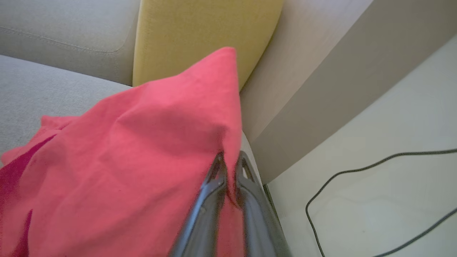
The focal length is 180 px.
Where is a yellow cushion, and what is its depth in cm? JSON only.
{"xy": [200, 31], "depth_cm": 38.6}
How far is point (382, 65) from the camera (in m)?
0.321
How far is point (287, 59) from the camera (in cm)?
39.2
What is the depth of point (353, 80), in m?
0.342
